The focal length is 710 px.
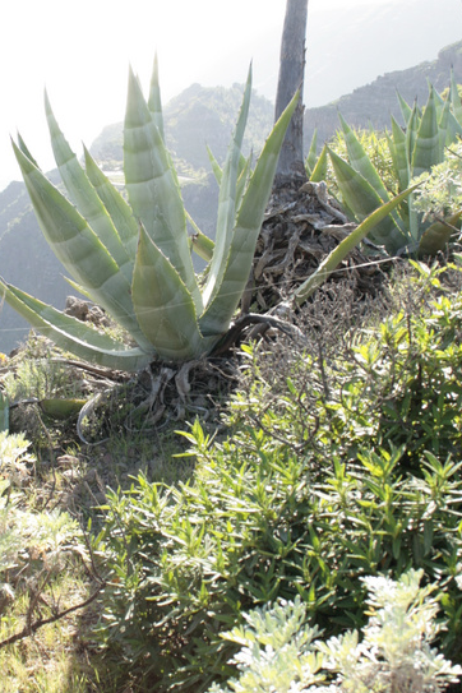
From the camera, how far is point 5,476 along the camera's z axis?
2394mm

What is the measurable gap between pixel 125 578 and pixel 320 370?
2.73ft

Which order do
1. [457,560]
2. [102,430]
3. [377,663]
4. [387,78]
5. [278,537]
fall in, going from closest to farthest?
[377,663] → [457,560] → [278,537] → [102,430] → [387,78]

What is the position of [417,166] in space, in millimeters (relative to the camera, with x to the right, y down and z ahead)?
(1614, -1581, 6395)

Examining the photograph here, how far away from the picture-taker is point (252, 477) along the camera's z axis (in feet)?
6.71

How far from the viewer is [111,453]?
4.03 m

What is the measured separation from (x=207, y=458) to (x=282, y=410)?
12.3 inches

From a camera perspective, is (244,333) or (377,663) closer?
(377,663)

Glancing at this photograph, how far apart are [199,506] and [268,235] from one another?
141 inches

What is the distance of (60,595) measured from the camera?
2.74 meters

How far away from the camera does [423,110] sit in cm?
654

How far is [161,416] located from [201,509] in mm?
2166

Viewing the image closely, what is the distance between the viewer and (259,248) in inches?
213

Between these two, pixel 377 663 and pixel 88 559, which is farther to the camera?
pixel 88 559

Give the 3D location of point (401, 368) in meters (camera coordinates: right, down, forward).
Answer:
(0.46, 0.06, 2.03)

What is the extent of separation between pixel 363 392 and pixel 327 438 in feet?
0.56

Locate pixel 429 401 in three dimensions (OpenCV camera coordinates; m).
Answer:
(0.54, 0.15, 2.02)

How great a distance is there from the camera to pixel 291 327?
3287mm

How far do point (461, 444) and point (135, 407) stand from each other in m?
2.68

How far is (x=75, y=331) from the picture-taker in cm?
468

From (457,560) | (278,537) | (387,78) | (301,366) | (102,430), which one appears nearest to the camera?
(457,560)

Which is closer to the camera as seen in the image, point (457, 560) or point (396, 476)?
point (457, 560)

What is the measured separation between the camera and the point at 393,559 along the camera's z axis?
69.0 inches
